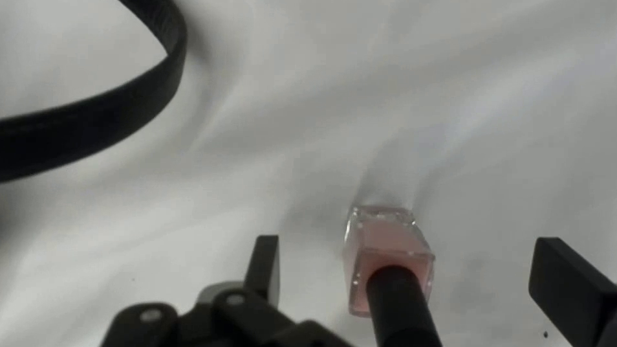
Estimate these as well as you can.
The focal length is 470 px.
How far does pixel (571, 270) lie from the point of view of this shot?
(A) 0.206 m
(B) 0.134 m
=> B
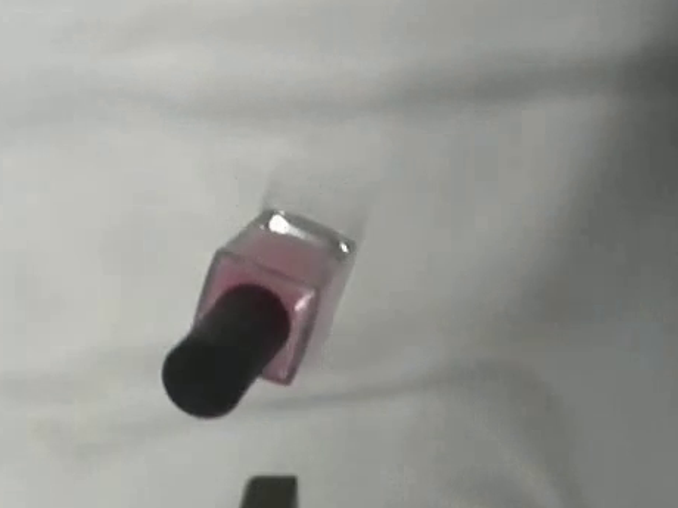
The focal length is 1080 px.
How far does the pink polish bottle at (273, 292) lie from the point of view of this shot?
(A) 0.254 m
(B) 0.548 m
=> A
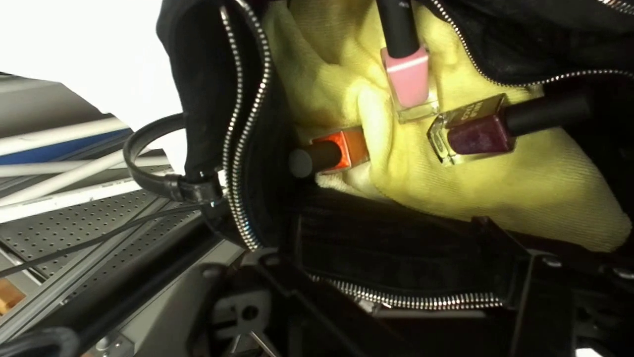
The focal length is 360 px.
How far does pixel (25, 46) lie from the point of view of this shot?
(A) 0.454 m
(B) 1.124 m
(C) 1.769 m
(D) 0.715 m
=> A
